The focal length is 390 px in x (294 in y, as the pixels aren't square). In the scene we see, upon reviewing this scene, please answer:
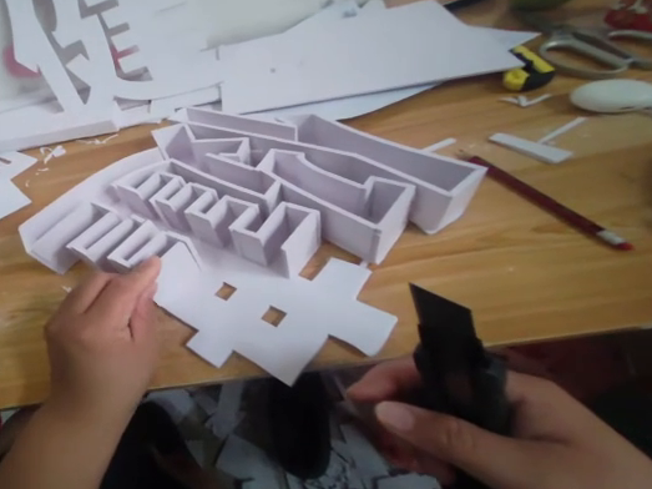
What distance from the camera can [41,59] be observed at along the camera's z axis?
39.4cm

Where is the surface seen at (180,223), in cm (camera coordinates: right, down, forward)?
(-11.8, -1.9, 32.6)

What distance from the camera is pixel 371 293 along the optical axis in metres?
0.32

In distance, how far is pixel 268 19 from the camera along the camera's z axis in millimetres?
538

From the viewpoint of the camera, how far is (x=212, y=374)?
0.28 metres

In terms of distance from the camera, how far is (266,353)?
291 millimetres

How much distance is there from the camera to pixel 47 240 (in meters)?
0.28

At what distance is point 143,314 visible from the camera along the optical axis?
0.824ft

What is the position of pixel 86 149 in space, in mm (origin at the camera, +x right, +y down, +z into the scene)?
(-297, -157, 432)

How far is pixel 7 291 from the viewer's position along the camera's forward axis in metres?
0.31

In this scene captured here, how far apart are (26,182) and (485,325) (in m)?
0.47

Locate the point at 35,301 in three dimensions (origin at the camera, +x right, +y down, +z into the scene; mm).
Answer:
(-248, 78, 306)

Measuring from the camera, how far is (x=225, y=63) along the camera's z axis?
498 mm
